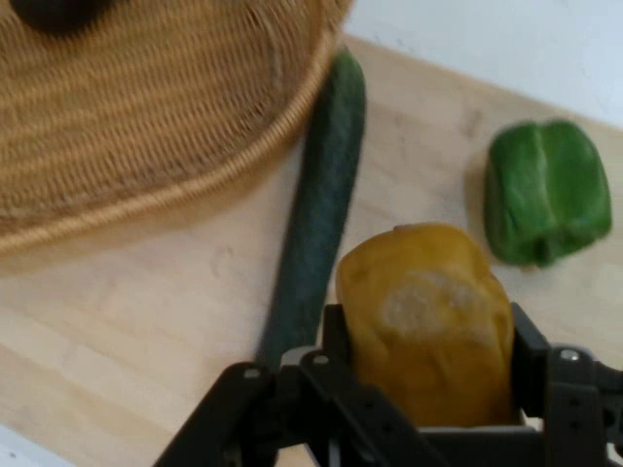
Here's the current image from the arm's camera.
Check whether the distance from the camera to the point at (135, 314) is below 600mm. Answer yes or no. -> Yes
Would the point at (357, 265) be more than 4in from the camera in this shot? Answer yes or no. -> Yes
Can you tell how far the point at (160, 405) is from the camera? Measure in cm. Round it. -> 39cm
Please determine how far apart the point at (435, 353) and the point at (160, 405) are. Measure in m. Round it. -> 0.28m
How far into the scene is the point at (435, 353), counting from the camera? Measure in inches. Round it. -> 6in
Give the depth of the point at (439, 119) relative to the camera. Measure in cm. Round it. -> 42cm
